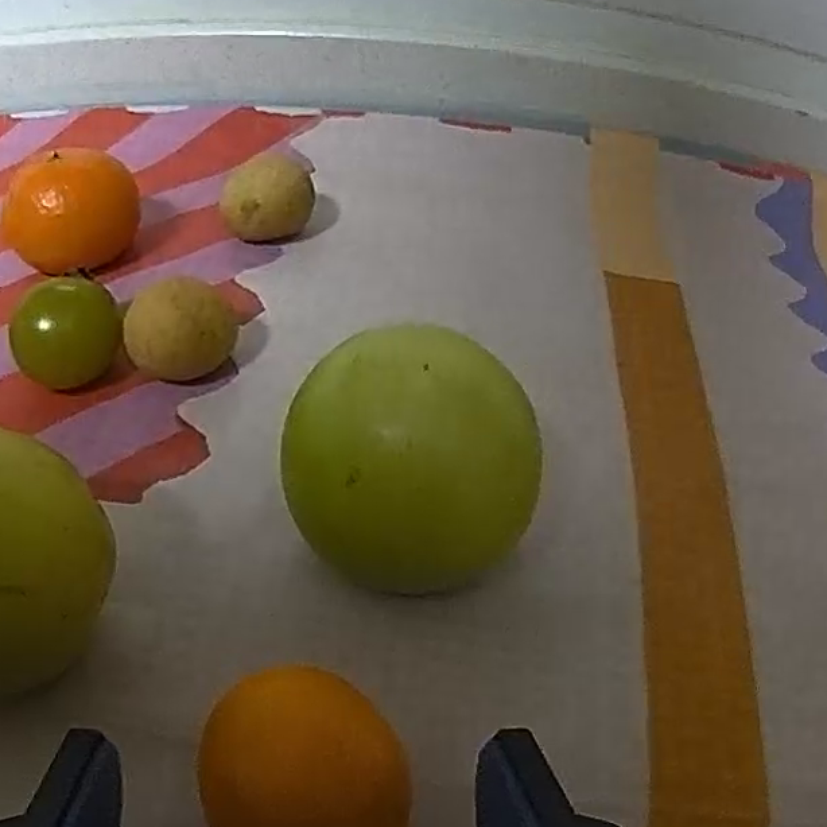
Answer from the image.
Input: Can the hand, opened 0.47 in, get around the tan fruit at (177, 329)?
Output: no
